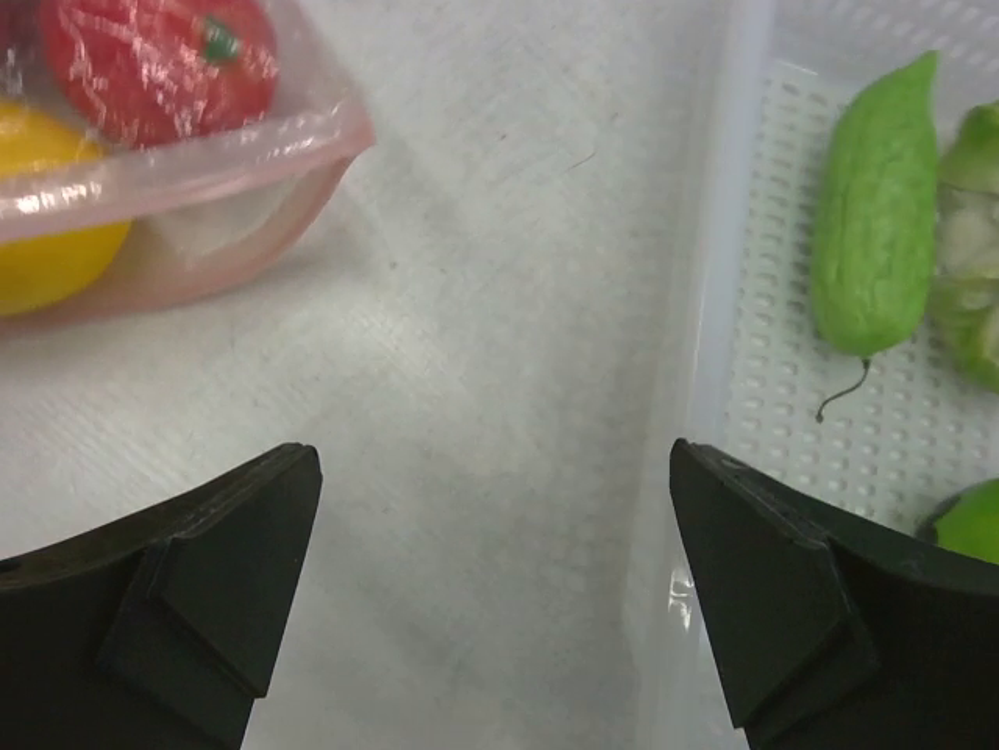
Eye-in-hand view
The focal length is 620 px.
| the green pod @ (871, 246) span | 12 cm. |
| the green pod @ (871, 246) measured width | 5 cm. |
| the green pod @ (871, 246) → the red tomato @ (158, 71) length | 26 cm. |
